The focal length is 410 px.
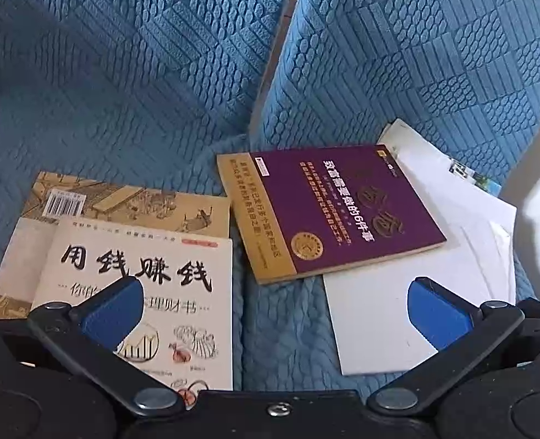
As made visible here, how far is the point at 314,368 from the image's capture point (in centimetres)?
30.8

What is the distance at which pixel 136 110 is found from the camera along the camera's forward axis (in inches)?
17.01

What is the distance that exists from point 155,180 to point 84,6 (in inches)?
8.02

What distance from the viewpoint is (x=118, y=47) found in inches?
15.76

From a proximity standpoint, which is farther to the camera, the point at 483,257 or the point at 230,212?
the point at 483,257

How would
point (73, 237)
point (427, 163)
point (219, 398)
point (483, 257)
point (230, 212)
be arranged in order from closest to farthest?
point (219, 398) < point (73, 237) < point (230, 212) < point (483, 257) < point (427, 163)

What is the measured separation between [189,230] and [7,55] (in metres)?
0.305

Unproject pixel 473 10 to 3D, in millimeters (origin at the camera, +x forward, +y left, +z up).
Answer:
(352, -210, 211)

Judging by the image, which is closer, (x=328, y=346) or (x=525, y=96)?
(x=328, y=346)

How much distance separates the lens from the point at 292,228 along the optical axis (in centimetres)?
38.4

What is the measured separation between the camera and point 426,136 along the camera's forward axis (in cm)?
49.9

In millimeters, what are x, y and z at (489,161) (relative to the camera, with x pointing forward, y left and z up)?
(492, -289, 72)

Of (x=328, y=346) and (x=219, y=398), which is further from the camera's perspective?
(x=328, y=346)

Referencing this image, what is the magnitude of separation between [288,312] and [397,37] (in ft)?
0.929

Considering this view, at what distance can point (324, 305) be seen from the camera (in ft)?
1.152

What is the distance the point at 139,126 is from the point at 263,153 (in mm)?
139

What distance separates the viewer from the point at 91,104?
42.5cm

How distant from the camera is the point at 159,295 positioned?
0.967ft

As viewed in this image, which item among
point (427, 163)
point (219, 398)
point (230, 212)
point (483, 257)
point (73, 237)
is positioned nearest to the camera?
point (219, 398)

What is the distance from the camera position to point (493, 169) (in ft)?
1.634

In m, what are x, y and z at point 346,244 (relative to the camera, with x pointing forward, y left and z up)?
(0.387, -0.071, -0.024)

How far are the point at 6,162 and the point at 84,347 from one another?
1.174 ft

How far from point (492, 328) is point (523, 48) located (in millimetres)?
437
